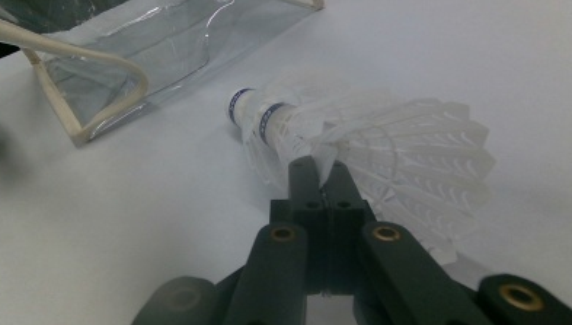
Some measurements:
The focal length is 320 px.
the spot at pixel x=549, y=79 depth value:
7.1 inches
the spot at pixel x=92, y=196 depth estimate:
7.6 inches
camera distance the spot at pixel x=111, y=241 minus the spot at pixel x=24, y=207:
-1.3 inches
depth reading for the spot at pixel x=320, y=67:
9.3 inches
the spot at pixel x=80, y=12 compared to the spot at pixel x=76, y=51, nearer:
the spot at pixel x=76, y=51
